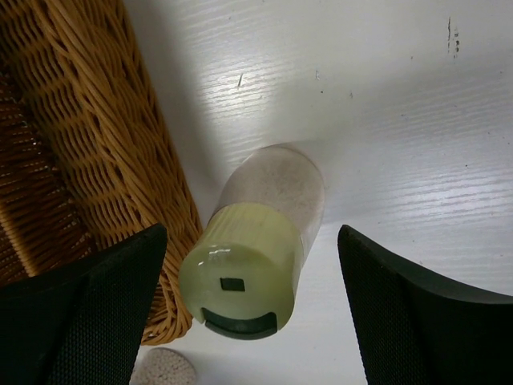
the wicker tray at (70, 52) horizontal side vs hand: Left.
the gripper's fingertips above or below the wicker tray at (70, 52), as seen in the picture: Below.
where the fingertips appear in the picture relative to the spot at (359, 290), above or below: Above.
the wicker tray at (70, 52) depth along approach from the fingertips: 5.7 cm.
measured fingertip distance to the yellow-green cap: 3.7 cm.
